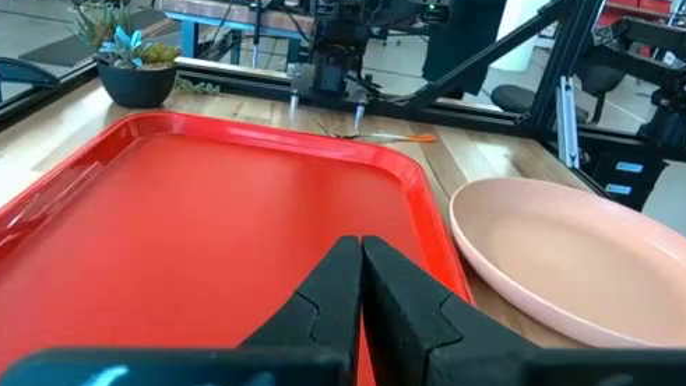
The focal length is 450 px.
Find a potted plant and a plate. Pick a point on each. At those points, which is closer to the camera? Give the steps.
Potted plant: pixel (134, 62), depth ≈ 56.6 cm
Plate: pixel (616, 281), depth ≈ 41.6 cm
Comparison: 41.6 < 56.6
Answer: plate
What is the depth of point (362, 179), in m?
0.53
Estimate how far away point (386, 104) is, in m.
0.75
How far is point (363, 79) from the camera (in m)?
0.74
